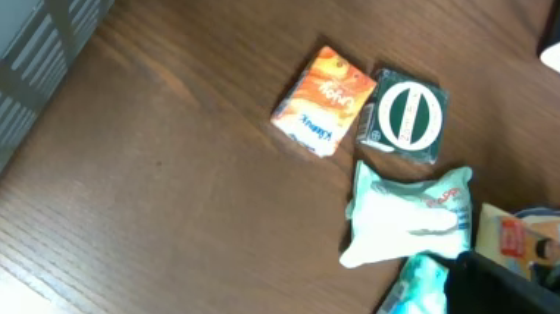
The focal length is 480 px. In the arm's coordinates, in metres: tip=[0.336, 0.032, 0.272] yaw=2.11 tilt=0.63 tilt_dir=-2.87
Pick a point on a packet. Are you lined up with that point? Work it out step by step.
Packet: pixel (409, 216)
Where the gripper would land if lowered straight down: (141, 209)
Error right in the picture ≈ 0.202 m
Error up in the picture ≈ -0.003 m
Picture right, in the arm's axes = (cos(yaw), sin(yaw)) = (cos(2.11), sin(2.11)) = (-0.513, 0.858)
Picture up, in the arm's axes = (-sin(yaw), cos(yaw)) = (-0.858, -0.513)
Move = error right · picture right + error up · picture up = 0.202 · (-0.513, 0.858) + (-0.003) · (-0.858, -0.513) = (-0.101, 0.175) m
New position = tip + move = (0.336, 0.032) + (-0.101, 0.175) = (0.235, 0.207) m
Distance to move = √((-0.101)² + 0.175²) = 0.202 m
Lined up (within 0.02 m)? 0.202 ≥ 0.02, so no
